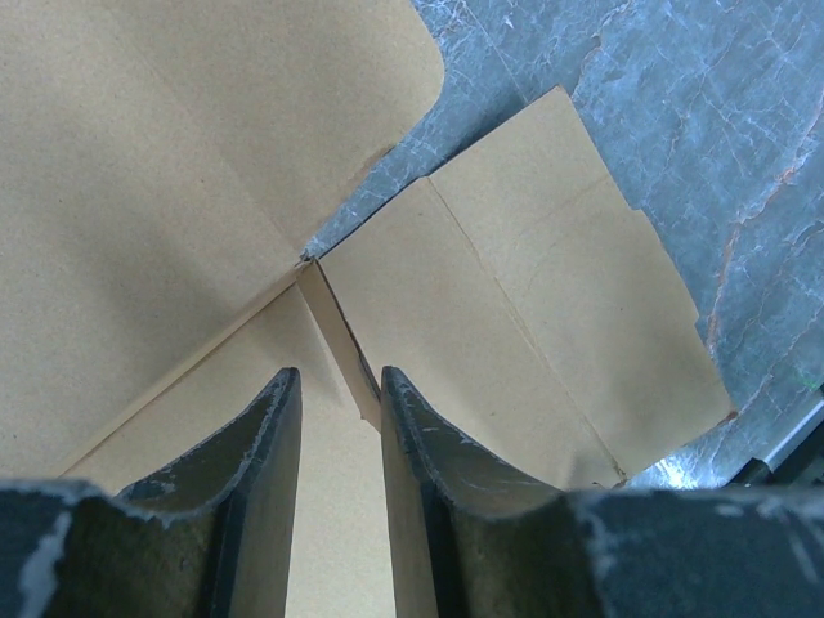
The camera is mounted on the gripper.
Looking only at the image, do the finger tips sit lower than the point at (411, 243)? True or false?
True
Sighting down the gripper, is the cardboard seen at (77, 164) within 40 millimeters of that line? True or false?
False
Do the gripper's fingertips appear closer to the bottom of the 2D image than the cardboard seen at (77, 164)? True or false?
True
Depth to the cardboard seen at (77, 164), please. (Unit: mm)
178
